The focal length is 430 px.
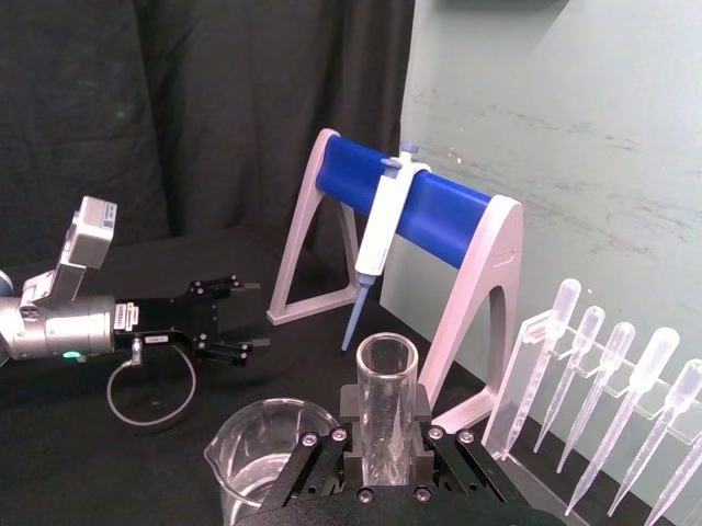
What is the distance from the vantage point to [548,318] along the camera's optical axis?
349mm

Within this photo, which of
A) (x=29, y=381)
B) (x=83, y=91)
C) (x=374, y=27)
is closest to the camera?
(x=29, y=381)

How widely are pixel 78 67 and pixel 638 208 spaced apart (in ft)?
2.807

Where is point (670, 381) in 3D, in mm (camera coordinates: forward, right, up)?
(647, 485, -179)

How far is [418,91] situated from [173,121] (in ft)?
1.640

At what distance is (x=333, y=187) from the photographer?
0.536 metres

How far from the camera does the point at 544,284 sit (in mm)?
777

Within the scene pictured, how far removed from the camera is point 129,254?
77.1 centimetres

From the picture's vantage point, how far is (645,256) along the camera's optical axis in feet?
2.090

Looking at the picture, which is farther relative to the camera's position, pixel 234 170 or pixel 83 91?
pixel 234 170

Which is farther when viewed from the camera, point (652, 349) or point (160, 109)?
point (160, 109)

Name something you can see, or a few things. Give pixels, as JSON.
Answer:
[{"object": "beaker", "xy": [269, 444]}]

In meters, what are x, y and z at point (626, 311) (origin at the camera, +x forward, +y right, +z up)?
(0.674, 0.435, -0.075)

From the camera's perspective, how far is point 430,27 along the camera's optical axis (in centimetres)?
86.4

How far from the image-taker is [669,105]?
0.579 m

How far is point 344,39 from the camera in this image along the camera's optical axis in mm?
822

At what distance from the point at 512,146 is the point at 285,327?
51.0cm

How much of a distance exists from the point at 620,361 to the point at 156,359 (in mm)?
494
